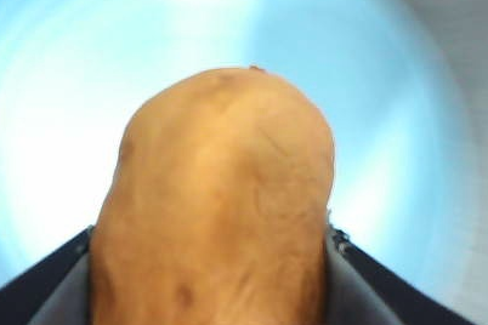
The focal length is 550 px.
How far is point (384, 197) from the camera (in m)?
0.23
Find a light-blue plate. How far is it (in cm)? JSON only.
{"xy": [142, 3], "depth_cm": 21.5}
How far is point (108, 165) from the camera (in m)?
0.23
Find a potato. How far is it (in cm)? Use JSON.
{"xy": [209, 269], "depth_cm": 9.8}
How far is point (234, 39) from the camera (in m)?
0.22
